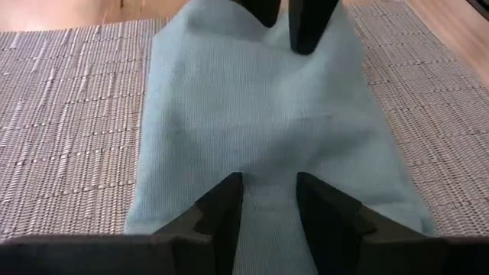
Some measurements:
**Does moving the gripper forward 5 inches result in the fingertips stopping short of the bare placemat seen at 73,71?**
No.

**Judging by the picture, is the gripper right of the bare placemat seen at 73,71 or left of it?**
right

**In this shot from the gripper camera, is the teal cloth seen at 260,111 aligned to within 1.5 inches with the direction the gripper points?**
Yes.

